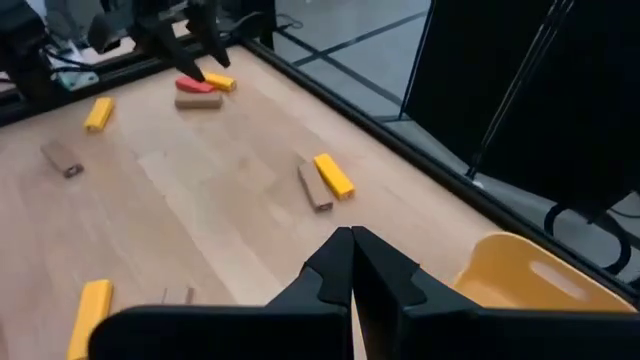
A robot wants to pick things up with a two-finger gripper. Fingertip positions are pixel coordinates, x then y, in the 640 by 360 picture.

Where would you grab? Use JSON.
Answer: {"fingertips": [[297, 194], [346, 173]]}

